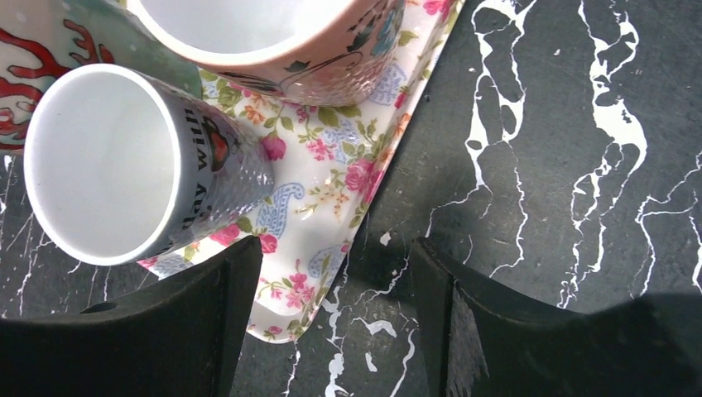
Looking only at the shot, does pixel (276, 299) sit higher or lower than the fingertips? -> lower
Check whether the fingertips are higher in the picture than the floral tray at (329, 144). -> no
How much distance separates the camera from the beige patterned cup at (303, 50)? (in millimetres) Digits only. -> 91
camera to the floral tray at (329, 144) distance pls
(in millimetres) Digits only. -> 195
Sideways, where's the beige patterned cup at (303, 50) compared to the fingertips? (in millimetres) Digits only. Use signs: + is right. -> -4
